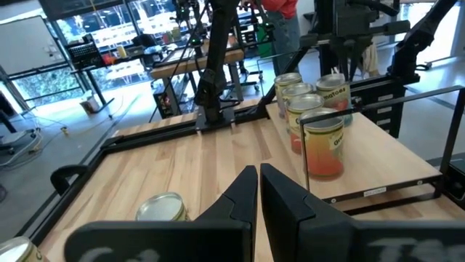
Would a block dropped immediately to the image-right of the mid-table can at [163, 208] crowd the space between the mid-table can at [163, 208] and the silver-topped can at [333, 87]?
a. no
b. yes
b

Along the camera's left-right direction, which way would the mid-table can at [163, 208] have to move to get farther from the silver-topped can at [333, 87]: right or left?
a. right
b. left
b

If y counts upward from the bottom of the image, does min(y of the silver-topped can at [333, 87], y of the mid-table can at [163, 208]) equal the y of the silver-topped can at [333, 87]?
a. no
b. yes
a

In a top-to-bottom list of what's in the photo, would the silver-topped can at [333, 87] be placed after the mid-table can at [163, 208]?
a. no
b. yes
a

